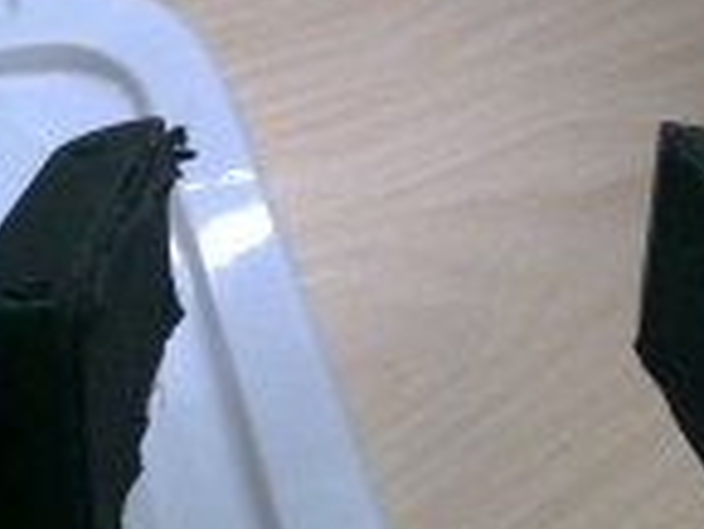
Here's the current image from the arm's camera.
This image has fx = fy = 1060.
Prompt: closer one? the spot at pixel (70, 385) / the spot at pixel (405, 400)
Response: The spot at pixel (70, 385)

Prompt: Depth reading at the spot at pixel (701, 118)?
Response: 24.6 cm

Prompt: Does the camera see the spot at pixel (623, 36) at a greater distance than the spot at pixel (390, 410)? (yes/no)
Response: Yes

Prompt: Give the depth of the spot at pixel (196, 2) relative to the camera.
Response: 23.7 cm

